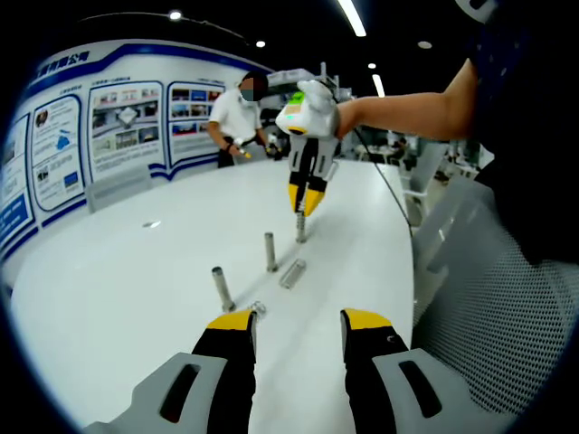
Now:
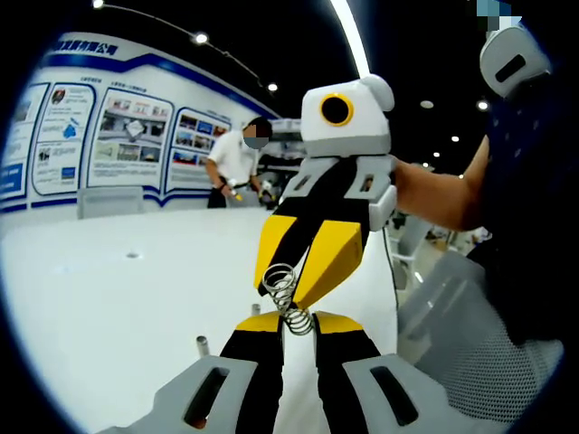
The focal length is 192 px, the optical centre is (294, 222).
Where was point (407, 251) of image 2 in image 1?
[419, 188]
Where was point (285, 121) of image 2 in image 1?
[279, 74]
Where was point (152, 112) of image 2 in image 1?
[141, 95]
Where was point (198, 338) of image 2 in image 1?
[214, 269]
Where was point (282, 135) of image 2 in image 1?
[279, 87]
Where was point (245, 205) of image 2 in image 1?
[253, 160]
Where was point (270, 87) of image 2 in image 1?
[257, 44]
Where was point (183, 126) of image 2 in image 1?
[176, 99]
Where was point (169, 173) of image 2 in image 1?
[171, 146]
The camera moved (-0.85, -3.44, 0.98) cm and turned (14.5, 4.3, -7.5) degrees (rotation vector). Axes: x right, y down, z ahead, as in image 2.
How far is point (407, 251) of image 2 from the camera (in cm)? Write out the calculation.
Same point in image 1: (419, 188)
Lens distortion: too large to triangulate
Depth ≈ 100.4 cm
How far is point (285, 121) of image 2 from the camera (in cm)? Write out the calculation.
Same point in image 1: (279, 74)
Lens distortion: too large to triangulate
Depth ≈ 261.4 cm
